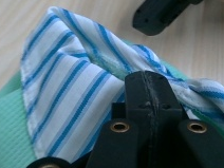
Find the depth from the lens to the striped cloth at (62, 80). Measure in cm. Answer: Looks like 12.3 centimeters.
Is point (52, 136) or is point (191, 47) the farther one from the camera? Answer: Point (191, 47) lies farther out.
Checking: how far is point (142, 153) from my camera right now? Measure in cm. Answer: It's roughly 7.8 centimeters from the lens.
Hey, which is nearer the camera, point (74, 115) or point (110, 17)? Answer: point (74, 115)
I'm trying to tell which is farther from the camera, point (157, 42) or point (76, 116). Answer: I'd go with point (157, 42).
